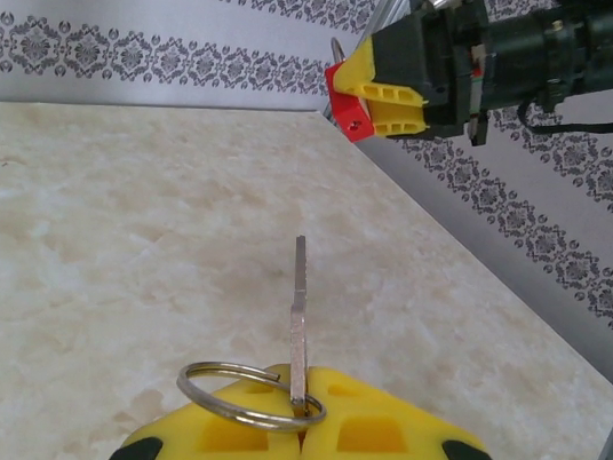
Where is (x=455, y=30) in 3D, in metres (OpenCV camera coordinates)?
(0.091, -0.122, 0.274)

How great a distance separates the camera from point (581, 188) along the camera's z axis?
26.89 inches

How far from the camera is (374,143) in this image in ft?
3.026

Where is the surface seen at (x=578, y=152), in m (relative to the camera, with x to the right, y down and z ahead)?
(0.409, -0.116, 0.678)

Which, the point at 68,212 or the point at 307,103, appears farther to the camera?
the point at 307,103

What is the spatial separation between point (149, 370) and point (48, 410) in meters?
0.076

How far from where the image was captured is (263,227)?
56.5 centimetres

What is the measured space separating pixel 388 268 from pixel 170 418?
0.564 meters

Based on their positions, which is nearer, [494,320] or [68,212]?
[68,212]

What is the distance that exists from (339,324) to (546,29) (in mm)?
334

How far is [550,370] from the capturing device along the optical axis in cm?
60.2

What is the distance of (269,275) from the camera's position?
50.6 centimetres

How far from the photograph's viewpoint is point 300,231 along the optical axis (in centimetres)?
59.2

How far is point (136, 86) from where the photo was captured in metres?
0.636

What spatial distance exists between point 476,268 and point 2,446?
0.648 m

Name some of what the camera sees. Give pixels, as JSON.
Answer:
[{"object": "key", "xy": [300, 294]}, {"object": "split ring", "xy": [239, 397]}]

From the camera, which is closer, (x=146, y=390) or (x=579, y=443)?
(x=146, y=390)

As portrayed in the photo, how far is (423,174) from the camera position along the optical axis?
858 millimetres
